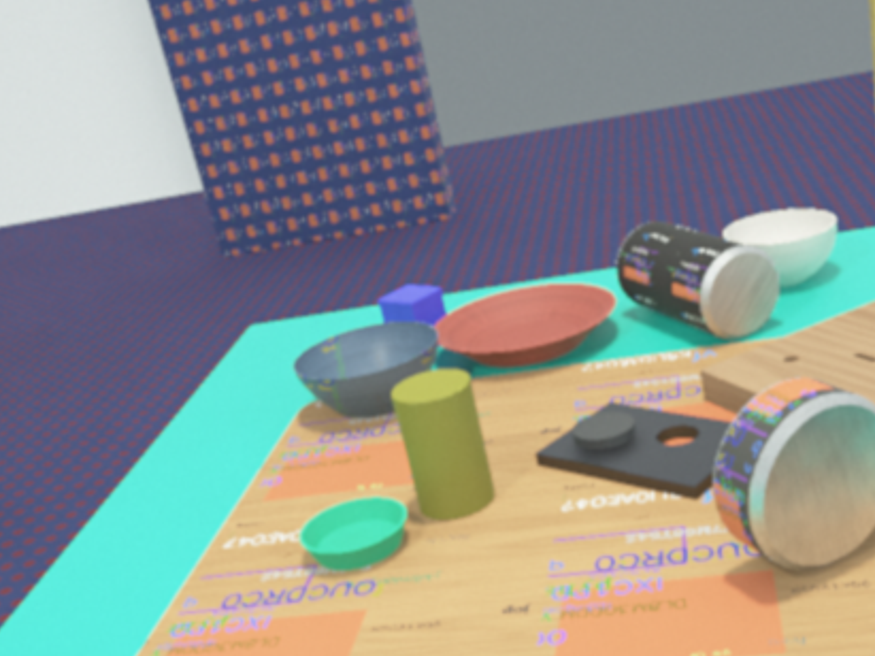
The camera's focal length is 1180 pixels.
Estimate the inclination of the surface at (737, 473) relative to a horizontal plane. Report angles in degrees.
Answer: About 67 degrees
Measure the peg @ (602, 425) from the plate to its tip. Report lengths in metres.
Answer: About 0.006 metres
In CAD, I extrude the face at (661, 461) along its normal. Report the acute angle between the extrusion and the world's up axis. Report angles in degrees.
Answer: About 0 degrees
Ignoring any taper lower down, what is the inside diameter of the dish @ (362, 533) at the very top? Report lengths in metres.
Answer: About 0.057 metres
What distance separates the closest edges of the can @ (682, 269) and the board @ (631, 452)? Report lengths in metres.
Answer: About 0.107 metres
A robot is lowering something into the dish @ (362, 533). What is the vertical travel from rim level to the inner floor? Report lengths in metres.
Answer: About 0.011 metres
